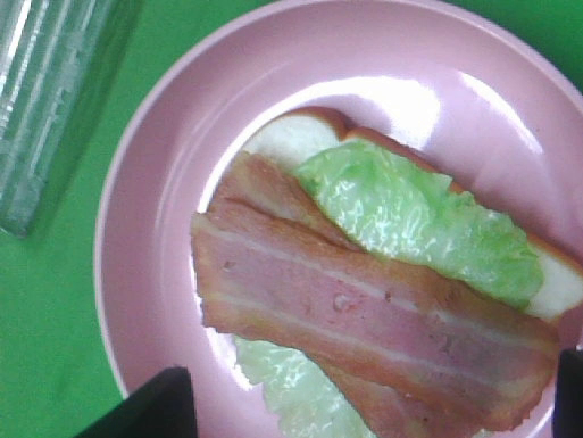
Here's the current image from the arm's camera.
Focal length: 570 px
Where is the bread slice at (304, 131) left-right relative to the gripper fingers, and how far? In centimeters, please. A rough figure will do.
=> In the left-right direction, the bread slice at (304, 131) is displaced from the claw by 2 centimeters to the left.
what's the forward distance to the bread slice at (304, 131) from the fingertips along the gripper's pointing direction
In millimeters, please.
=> Looking down the gripper's axis, the fingertips are behind the bread slice at (304, 131) by 99 millimeters.
